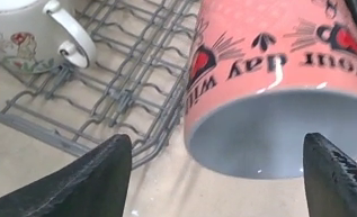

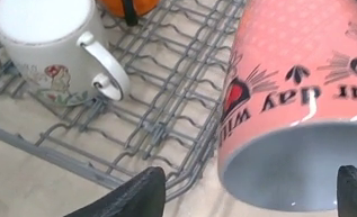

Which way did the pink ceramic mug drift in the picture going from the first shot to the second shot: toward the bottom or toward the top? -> toward the bottom
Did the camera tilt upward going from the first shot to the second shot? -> yes
